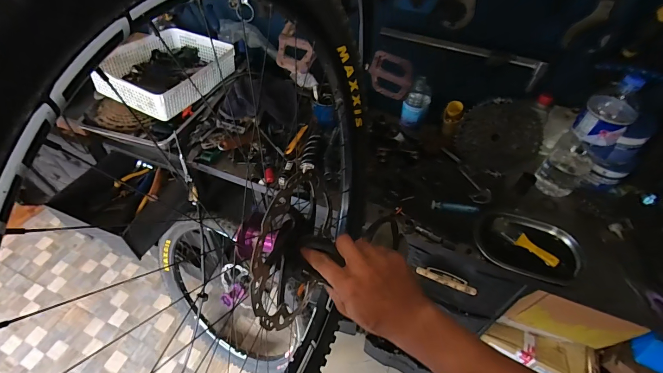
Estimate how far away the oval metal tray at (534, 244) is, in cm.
71.4
